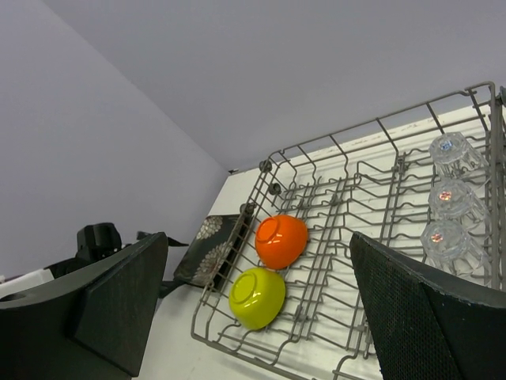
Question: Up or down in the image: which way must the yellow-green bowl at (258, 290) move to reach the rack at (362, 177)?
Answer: up

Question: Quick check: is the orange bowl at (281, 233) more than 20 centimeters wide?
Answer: no

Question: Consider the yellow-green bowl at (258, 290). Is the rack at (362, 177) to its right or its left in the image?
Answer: right

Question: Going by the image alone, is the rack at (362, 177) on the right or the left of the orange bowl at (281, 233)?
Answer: right

